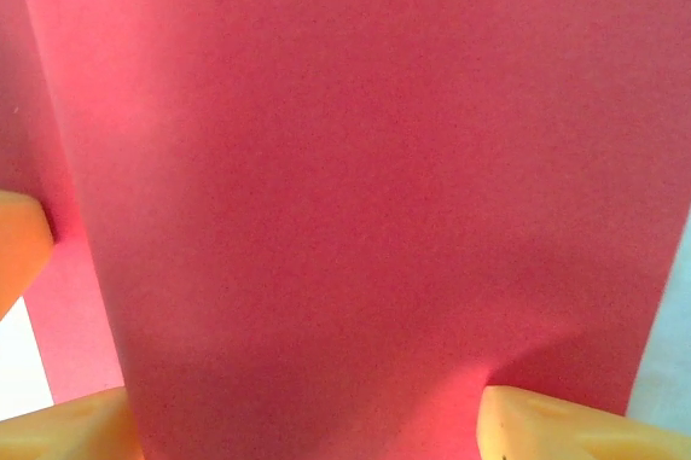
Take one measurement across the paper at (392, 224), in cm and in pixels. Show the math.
Physical size ≈ 9.5 cm
Endpoints: (86, 224), (683, 224)
Apparent size = 683 − 86 = 597 px
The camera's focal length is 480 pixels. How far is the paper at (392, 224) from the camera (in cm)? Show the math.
Distance from the camera = focal length × physical size / apparent size = 480 × 9.5 / 597 = 7.6 cm
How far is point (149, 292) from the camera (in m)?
0.082
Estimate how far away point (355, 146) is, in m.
0.075
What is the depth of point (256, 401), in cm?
8.8
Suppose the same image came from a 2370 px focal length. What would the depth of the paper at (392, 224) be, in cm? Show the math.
Distance from the camera = focal length × physical size / apparent size = 2370 × 9.5 / 597 = 37.7 cm
